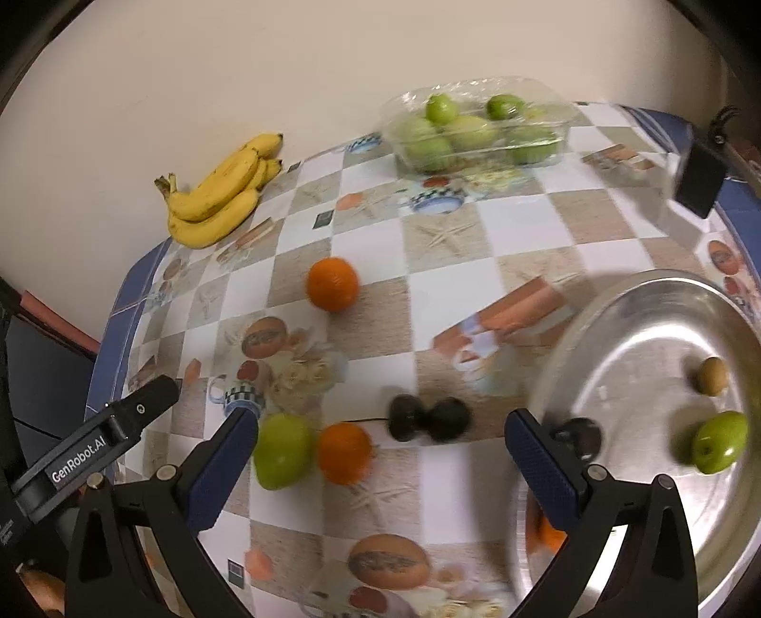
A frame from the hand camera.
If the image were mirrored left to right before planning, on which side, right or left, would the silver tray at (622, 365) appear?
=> Left
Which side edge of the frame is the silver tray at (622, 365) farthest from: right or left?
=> Left
